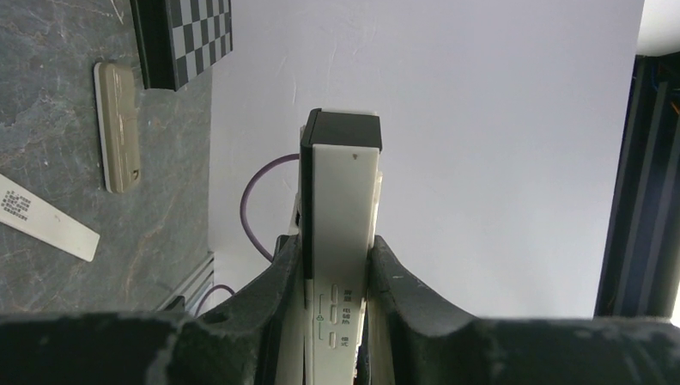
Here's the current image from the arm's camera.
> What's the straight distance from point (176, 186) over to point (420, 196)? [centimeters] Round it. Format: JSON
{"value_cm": 51}
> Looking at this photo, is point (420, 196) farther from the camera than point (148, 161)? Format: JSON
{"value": true}
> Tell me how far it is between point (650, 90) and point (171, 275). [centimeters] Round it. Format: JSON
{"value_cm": 307}
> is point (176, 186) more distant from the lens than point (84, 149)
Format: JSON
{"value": true}
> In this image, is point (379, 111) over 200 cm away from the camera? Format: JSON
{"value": false}
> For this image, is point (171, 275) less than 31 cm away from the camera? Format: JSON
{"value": false}
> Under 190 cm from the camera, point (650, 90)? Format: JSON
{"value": false}
